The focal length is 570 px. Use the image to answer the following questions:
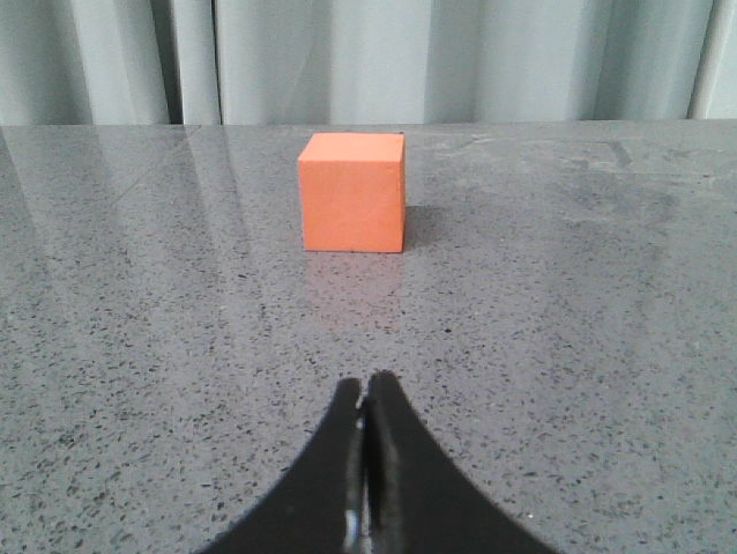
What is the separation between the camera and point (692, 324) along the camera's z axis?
283mm

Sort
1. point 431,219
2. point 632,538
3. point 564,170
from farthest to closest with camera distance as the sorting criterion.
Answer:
point 564,170, point 431,219, point 632,538

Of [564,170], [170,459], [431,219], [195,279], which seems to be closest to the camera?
[170,459]

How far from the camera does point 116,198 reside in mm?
443

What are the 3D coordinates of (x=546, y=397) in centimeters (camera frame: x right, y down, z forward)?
(7.3, 4.9, 23.7)

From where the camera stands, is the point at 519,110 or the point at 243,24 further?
the point at 519,110

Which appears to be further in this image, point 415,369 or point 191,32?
point 191,32

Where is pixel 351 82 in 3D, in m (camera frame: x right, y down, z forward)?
(-0.019, -0.218, 0.636)

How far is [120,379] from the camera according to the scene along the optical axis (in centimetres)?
25.0

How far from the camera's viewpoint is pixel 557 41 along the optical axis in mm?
603

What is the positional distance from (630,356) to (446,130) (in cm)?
40.6

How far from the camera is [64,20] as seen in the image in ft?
2.053

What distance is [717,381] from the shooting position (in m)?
0.245

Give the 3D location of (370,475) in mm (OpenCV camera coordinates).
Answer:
(0, 33, 97)

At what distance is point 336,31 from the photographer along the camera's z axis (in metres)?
0.610

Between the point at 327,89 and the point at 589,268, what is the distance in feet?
1.353

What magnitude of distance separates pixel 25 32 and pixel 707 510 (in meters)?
0.738

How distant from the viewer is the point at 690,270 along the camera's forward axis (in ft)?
1.084

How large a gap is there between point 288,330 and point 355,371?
1.87 inches

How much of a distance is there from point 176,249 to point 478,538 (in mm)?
331

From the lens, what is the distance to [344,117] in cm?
65.8

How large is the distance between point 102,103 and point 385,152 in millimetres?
454

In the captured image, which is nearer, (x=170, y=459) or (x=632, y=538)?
(x=632, y=538)
